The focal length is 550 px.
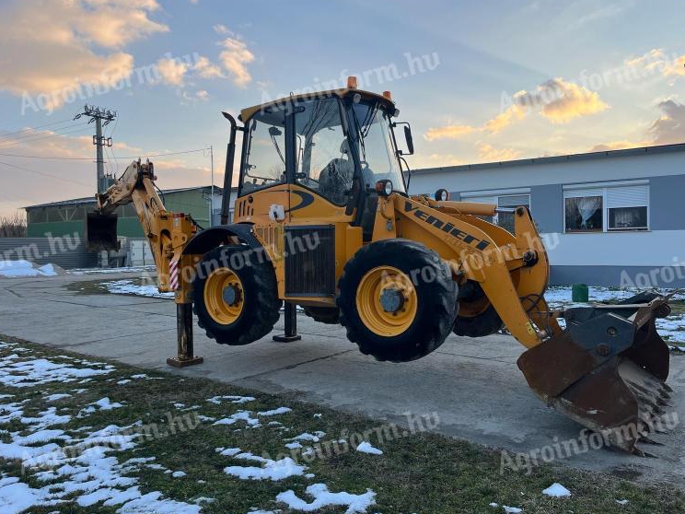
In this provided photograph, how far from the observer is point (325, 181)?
19.3 feet

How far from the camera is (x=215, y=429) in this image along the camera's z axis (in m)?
4.53

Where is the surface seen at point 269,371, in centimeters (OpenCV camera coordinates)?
(-88, 138, 658)

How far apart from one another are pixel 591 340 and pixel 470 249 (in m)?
1.35

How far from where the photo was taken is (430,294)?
442 cm

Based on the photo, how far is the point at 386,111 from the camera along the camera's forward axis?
6.22 meters

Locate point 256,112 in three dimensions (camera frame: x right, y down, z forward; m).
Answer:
(-1.03, -1.72, 6.57)

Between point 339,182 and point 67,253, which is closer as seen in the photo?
point 339,182

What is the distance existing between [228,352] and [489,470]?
4.93 meters

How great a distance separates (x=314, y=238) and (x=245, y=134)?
6.58 ft

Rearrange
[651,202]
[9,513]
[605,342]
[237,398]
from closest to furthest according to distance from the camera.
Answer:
1. [9,513]
2. [605,342]
3. [237,398]
4. [651,202]

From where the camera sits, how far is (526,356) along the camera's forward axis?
4.19 meters

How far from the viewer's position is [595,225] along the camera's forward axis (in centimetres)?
1520

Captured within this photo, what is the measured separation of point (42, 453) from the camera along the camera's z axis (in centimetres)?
407

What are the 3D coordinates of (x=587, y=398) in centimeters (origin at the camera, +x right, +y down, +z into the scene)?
(180, 103, 396)

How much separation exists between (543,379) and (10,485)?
12.4 feet

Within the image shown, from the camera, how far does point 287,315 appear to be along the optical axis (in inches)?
336

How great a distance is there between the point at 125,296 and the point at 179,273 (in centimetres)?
1078

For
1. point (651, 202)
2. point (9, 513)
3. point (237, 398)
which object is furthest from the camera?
point (651, 202)

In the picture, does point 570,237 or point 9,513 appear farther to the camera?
point 570,237

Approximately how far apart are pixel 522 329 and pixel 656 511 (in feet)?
6.18

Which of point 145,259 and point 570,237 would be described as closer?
point 570,237

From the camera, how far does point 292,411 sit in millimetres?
4979
